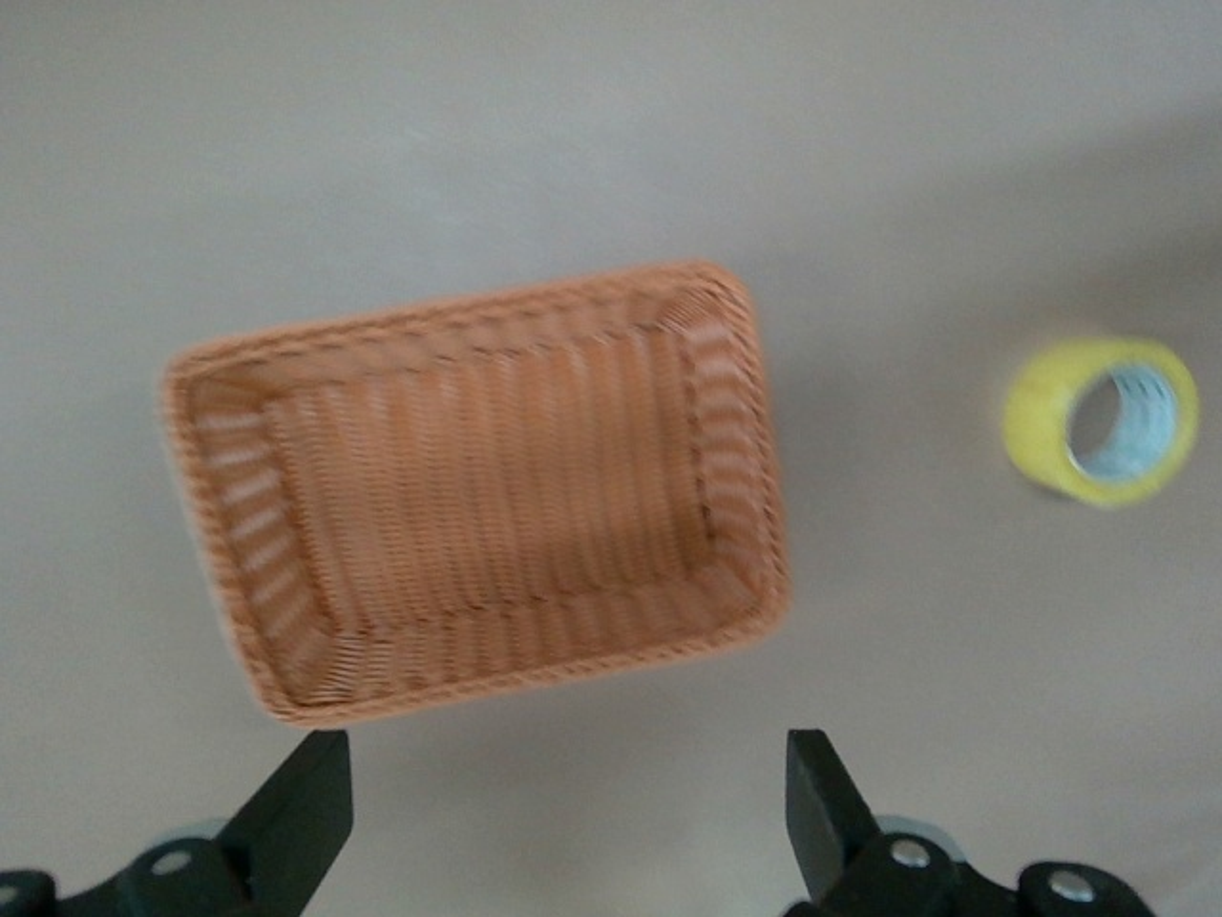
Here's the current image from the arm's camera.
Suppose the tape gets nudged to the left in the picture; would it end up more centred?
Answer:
yes
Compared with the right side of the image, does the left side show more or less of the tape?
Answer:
less
